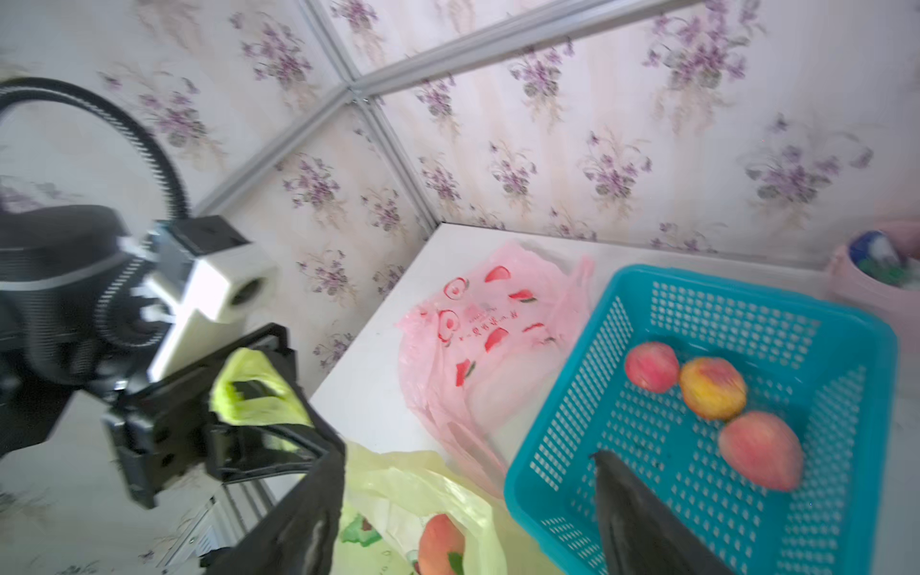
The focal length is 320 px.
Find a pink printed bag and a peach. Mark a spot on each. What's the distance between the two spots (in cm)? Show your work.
Pink printed bag: pixel (493, 334), depth ≈ 62.0 cm
Peach: pixel (758, 444), depth ≈ 33.2 cm
Gap across the image ≈ 25.5 cm
Depth gap = 62.0 - 33.2 = 28.8 cm
Distance = √(gap across the image² + depth gap²) = √(25.5² + 28.8²) = 38.5 cm
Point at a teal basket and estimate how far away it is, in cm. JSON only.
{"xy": [812, 352], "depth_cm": 37.3}
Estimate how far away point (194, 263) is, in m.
0.154
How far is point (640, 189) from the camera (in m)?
0.578
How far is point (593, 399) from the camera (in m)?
0.456
